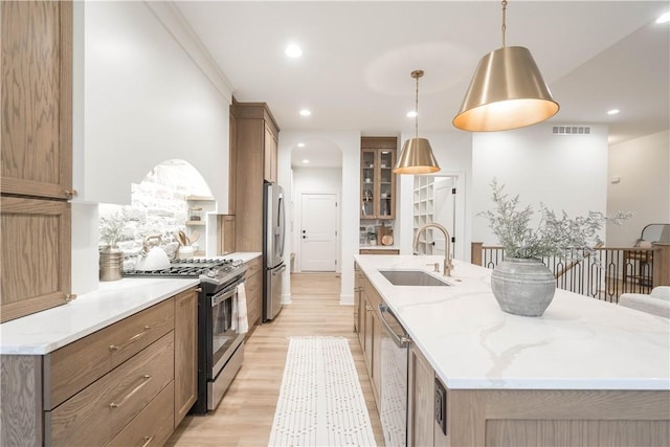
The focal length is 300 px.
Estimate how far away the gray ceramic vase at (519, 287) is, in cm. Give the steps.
Edge pixels: (490, 287), (556, 287)
Physical span ≈ 25.4 cm
Apparent span = 556 - 490 = 66 px
Depth = focal length · physical span / apparent span = 300 · 25.4 / 66 = 115.5 cm
